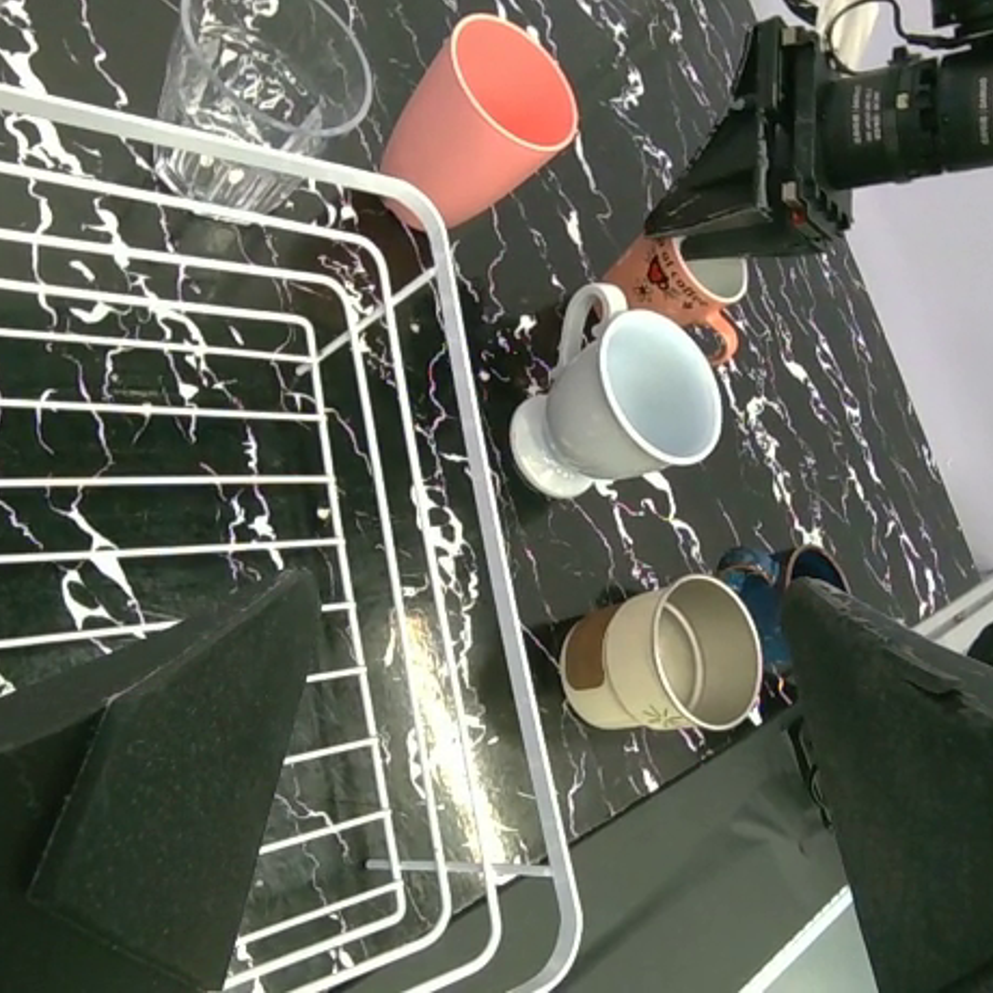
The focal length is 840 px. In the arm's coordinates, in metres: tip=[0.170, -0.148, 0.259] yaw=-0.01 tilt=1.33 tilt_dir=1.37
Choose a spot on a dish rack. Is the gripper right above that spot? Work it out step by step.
Dish rack: pixel (152, 346)
Going straight down, the gripper lands at: (169, 723)
Error right in the picture ≈ -0.037 m
Error up in the picture ≈ 0.162 m
Picture right, in the arm's axes = (cos(yaw), sin(yaw)) = (cos(-0.01), sin(-0.01)) = (1.000, -0.010)
Picture up, in the arm's axes = (-sin(yaw), cos(yaw)) = (0.010, 1.000)
Move = error right × picture right + error up × picture up = -0.037 × (1.000, -0.010) + 0.162 × (0.010, 1.000) = (-0.035, 0.162) m
New position = tip + move = (0.170, -0.148) + (-0.035, 0.162) = (0.135, 0.014) m
Length of the move = √((-0.035)² + 0.162²) = 0.166 m
Lined up (within 0.02 m)? 0.166 ≥ 0.02, so no
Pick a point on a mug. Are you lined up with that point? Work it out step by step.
Mug: pixel (640, 378)
Going straight down, the gripper lands at: (169, 723)
Error right in the picture ≈ 0.198 m
Error up in the picture ≈ 0.197 m
Picture right, in the arm's axes = (cos(yaw), sin(yaw)) = (cos(-0.01), sin(-0.01)) = (1.000, -0.010)
Picture up, in the arm's axes = (-sin(yaw), cos(yaw)) = (0.010, 1.000)
Move = error right × picture right + error up × picture up = 0.198 × (1.000, -0.010) + 0.197 × (0.010, 1.000) = (0.200, 0.195) m
New position = tip + move = (0.170, -0.148) + (0.200, 0.195) = (0.370, 0.047) m
Length of the move = √(0.200² + 0.195²) = 0.279 m
Lined up (within 0.02 m)? 0.279 ≥ 0.02, so no
